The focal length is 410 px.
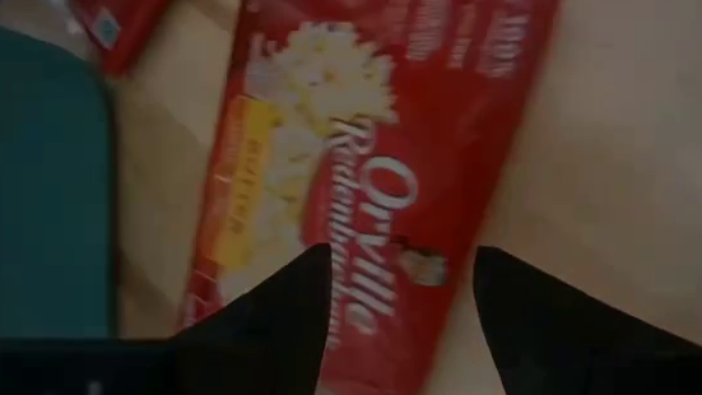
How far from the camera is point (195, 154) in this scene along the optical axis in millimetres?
162

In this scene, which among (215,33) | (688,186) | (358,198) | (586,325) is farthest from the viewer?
(215,33)

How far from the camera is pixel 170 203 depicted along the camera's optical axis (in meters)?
0.17

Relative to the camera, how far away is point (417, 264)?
11.1cm

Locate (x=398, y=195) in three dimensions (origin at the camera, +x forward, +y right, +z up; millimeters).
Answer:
(110, 13, 1)

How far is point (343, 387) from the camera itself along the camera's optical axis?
0.12 metres

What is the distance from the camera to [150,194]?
177 mm

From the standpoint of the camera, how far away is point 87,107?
0.619 ft

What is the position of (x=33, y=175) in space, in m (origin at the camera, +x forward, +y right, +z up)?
(0.177, -0.132, 0.009)

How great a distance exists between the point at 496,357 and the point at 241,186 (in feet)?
0.30

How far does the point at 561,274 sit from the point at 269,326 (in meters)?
0.07

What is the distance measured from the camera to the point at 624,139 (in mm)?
92

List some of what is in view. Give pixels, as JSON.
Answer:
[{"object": "yellow panel", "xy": [247, 184]}]

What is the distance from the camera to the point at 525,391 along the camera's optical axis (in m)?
0.08

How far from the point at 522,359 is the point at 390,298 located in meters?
0.04

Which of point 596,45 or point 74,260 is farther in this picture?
point 74,260

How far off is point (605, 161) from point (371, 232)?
0.201ft

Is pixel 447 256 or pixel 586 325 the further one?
pixel 447 256
